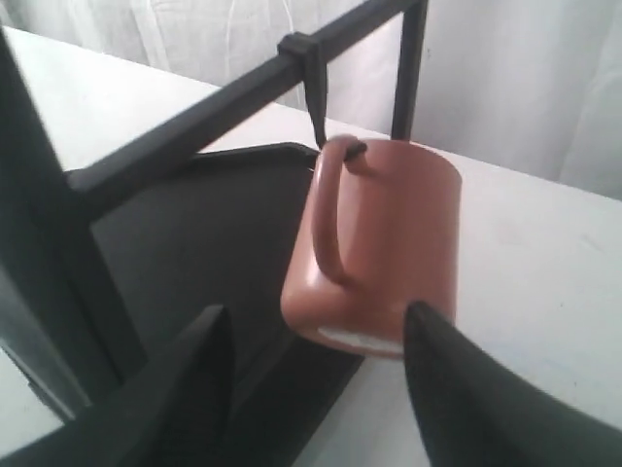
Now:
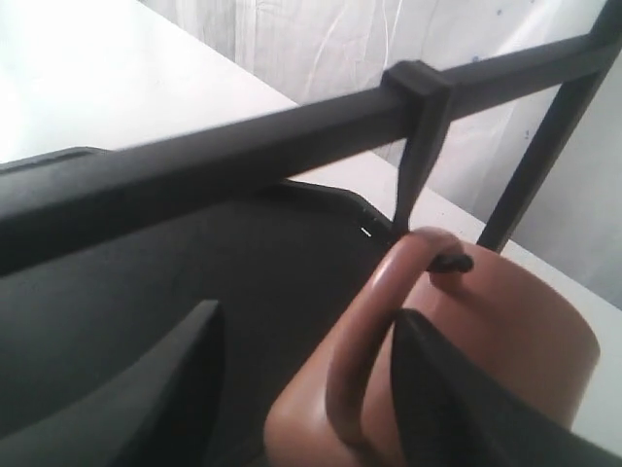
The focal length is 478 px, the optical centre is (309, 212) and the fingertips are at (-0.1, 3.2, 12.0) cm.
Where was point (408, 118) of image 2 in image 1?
[300, 70]
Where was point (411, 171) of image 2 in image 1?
[315, 105]
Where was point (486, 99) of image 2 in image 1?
[343, 45]
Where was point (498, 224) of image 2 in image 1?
[397, 129]
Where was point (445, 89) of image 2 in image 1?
[315, 46]
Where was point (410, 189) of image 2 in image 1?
[316, 114]
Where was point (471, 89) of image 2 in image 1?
[331, 40]
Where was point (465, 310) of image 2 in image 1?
[374, 184]
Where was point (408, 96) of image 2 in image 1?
[295, 56]
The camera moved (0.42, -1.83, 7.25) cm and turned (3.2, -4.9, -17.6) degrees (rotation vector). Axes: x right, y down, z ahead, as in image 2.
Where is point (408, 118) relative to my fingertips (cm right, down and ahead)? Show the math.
Match in image 1: (300, 70)
Lens distortion: small
Corrected for the turn = (300, 70) rotated by (-3.2, 4.9, 17.6) degrees = (379, 108)
Disparity in x = 379 - 408 = -29 px
Pixels from centre = 379 - 309 = 70 px
Depth = (focal length × move right - pixels from centre × move ahead) / disparity = (478 × 0.42 - 70 × 7.25) / (-29) = (200.76 - 507.5) / (-29) = -306.74 / (-29) = 10.6 cm
Right of the camera = (x - centre x) × depth / focal length = (408 - 309) × 10.6 / 478 = 2.2 cm
Down from the camera = (y - centre y) × depth / focal length = (118 - 212) × 10.6 / 478 = -2.1 cm
Offset = (right, down, depth) - fingertips = (2.2, -2.1, 10.6) - (-0.1, 3.2, 12.0) = (2.3, -5.3, -1.4) cm
Between the fingers? no
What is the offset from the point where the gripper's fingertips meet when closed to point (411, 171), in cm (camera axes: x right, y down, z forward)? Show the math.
Match in image 1: (315, 105)
Lens distortion: small
Corrected for the turn = (315, 105) rotated by (-3.2, 4.9, 17.6) degrees = (383, 145)
Disparity in x = 383 - 411 = -28 px
Pixels from centre = 383 - 309 = 74 px
Depth = (focal length × move right - pixels from centre × move ahead) / disparity = (478 × 0.42 - 74 × 7.25) / (-28) = (200.76 - 536.5) / (-28) = -335.74 / (-28) = 12.0 cm
Right of the camera = (x - centre x) × depth / focal length = (411 - 309) × 12.0 / 478 = 2.6 cm
Down from the camera = (y - centre y) × depth / focal length = (171 - 212) × 12.0 / 478 = -1.0 cm
Offset = (right, down, depth) - fingertips = (2.6, -1.0, 12.0) - (-0.1, 3.2, 12.0) = (2.7, -4.2, 0.0) cm
Between the fingers? no
